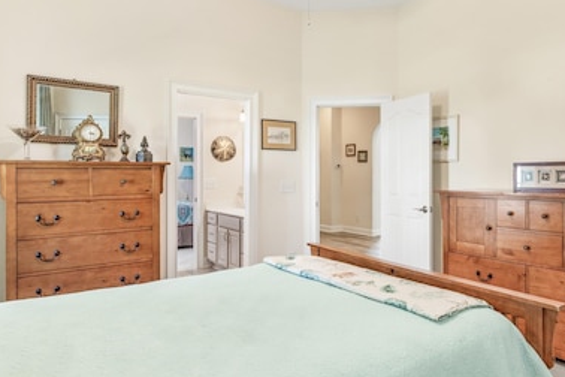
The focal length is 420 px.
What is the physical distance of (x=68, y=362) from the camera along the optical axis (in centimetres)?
127

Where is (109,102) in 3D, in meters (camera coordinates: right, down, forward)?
(-1.40, -0.72, 3.71)

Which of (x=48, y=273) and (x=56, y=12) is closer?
(x=48, y=273)

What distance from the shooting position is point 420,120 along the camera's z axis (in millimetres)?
3898

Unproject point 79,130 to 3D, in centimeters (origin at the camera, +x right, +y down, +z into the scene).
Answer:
(-152, -45, 347)

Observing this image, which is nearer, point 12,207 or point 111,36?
point 12,207

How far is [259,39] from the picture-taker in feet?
14.7

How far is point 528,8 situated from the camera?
313 centimetres

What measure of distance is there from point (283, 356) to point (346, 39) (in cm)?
401

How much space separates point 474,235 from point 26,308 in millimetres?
2746

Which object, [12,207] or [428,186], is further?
[428,186]

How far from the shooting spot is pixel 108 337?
57.2 inches

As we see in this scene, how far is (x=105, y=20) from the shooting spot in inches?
145

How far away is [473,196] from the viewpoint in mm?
3025

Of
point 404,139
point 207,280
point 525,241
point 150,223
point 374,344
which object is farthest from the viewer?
point 404,139

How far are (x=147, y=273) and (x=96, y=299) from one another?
4.70ft

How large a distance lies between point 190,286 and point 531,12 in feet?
10.7

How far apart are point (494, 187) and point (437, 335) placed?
8.44 ft

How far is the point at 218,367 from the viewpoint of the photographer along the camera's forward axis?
1175 mm

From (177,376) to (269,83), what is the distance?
378cm

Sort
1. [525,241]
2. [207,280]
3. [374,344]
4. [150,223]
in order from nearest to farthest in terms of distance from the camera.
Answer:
1. [374,344]
2. [207,280]
3. [525,241]
4. [150,223]

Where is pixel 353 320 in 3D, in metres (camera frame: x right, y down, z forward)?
(0.26, 0.46, 1.45)

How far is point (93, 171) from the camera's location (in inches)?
122
